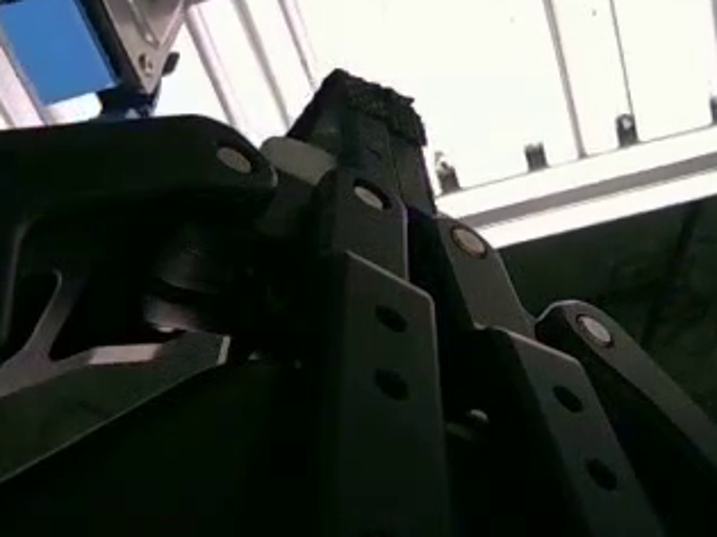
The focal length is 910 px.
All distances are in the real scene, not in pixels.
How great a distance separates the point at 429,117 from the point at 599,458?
0.315 meters

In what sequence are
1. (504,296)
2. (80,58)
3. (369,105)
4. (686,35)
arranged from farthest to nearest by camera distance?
(686,35), (80,58), (369,105), (504,296)

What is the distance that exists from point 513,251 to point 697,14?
1081 millimetres

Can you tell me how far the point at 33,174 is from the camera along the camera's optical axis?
0.090 meters

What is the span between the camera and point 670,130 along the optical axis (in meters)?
0.397

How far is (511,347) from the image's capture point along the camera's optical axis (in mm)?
102

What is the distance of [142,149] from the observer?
0.102 metres

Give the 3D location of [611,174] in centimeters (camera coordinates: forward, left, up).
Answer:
(40.8, -11.2, 4.3)

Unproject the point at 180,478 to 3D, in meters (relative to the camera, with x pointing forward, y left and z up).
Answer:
(0.074, 0.014, -0.017)

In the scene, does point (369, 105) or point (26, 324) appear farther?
point (369, 105)

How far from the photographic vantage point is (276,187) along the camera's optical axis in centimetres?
12.1

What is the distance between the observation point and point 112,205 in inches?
3.72

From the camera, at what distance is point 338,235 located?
0.108 metres

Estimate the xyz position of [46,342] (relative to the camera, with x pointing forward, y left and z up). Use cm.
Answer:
(9.6, 3.3, -0.8)

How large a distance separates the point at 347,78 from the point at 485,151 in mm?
247

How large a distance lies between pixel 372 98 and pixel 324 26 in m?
0.217

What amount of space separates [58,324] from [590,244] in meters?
1.391

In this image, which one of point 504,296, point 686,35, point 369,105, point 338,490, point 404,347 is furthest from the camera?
point 686,35

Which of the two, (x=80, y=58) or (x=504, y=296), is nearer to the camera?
(x=504, y=296)

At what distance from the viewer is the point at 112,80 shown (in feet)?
0.676

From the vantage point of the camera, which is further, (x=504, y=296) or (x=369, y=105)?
(x=369, y=105)

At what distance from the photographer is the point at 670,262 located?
1453mm
